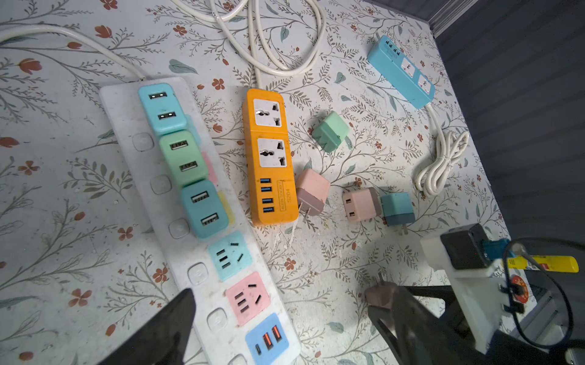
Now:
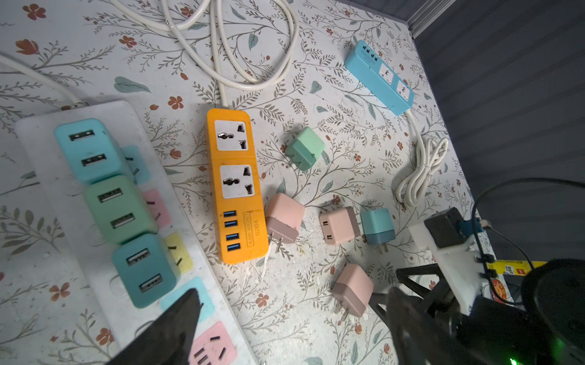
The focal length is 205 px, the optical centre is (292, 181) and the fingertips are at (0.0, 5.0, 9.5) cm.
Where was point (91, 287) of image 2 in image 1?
[152, 230]
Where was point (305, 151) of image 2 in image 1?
[332, 133]
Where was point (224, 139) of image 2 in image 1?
[261, 116]
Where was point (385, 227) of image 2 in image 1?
[406, 210]
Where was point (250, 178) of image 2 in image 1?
[283, 152]
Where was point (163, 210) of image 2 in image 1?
[211, 171]
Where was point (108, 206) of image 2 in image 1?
[177, 153]
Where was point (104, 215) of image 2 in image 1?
[174, 160]
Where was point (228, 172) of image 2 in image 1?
[265, 145]
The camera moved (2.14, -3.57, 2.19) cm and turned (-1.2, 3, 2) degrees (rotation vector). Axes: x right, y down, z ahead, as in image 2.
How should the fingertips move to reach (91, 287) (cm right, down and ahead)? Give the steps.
Match in image 1: (152, 230)
Lens distortion: small
With the camera's turn undone = (152, 230) rotated by (1.2, -3, -2) degrees = (138, 232)
Shift in y = 232 - 287 = -55 px
Pixels from centre = 232 - 181 = 51 px
Depth = (focal length * move down - pixels from centre * move ahead) / shift = (205 * (-3.57) - 51 * 2.19) / (-55) = (-731.85 - 111.69) / (-55) = -843.54 / (-55) = 15.3 cm
Right of the camera ~ -15.0 cm
Down from the camera ~ 7.4 cm
From the fingertips = (right, down, depth) - fingertips = (-15.0, 7.4, 15.3) - (0.0, 5.0, 9.5) = (-15.0, 2.4, 5.8) cm
Would closing now pinch that exact spot? no
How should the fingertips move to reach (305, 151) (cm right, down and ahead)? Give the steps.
Match in image 1: (332, 133)
Lens distortion: small
With the camera's turn undone = (332, 133) rotated by (1.2, -3, -2) degrees = (319, 128)
Shift in y = 128 - 151 = -23 px
Pixels from centre = 128 - 181 = -53 px
Depth = (focal length * move down - pixels from centre * move ahead) / shift = (205 * (-3.57) - (-53) * 2.19) / (-23) = (-731.85 - (-116.07)) / (-23) = -615.78 / (-23) = 26.8 cm
Right of the camera ~ 1.8 cm
Down from the camera ~ -3.8 cm
From the fingertips = (right, down, depth) - fingertips = (1.8, -3.8, 26.8) - (0.0, 5.0, 9.5) = (1.8, -8.8, 17.3) cm
Would closing now pinch that exact spot? no
